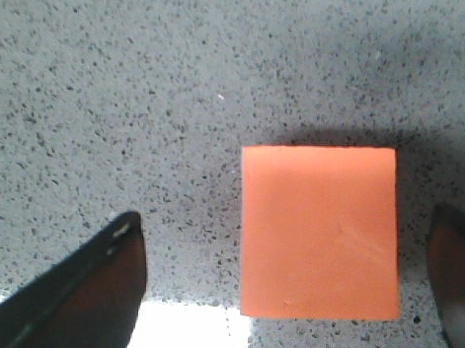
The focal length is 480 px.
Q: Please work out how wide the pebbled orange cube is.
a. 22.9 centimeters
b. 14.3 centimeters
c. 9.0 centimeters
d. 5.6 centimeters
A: d
